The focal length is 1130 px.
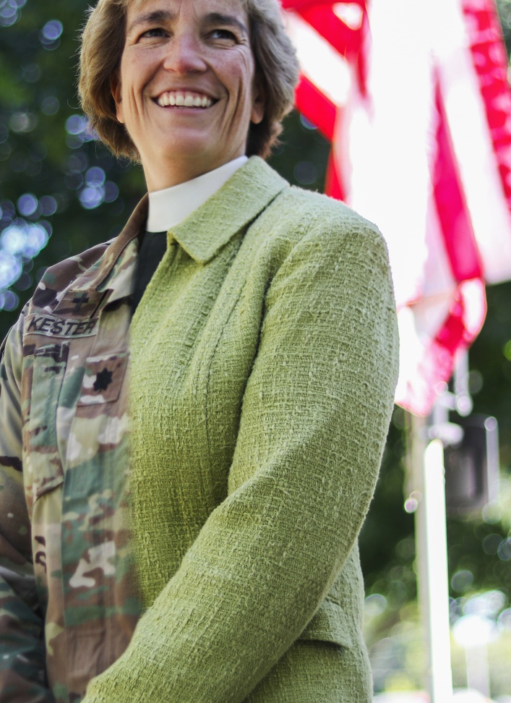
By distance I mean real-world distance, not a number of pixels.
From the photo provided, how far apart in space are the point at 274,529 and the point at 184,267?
0.44 metres

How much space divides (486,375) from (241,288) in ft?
21.2

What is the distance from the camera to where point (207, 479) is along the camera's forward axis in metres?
1.35

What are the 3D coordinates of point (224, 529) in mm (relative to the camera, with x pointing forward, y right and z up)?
(1256, -34, -196)

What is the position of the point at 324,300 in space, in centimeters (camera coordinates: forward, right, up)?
(133, 8, 6)

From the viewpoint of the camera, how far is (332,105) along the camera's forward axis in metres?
4.80

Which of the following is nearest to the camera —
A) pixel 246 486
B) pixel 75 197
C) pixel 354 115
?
pixel 246 486

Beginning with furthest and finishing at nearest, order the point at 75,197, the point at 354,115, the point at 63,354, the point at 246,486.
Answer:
the point at 75,197 → the point at 354,115 → the point at 63,354 → the point at 246,486

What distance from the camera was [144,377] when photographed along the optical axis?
4.62 ft

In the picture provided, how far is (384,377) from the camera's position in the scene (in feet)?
4.38

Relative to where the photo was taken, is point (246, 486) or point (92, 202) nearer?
point (246, 486)

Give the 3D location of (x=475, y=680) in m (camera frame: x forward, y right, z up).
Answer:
(42.59, 8.12, -12.14)

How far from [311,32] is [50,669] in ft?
12.5

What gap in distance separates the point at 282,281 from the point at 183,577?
368 millimetres

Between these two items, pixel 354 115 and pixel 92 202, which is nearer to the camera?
pixel 354 115

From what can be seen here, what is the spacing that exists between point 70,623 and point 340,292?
0.52 meters

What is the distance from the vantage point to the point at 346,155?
14.6 feet

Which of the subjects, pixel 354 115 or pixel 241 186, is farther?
pixel 354 115

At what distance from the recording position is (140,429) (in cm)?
137

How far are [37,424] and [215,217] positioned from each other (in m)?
0.37

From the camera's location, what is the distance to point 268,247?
1418 mm

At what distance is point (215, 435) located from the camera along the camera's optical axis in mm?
1337

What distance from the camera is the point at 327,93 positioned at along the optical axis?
4.78 m
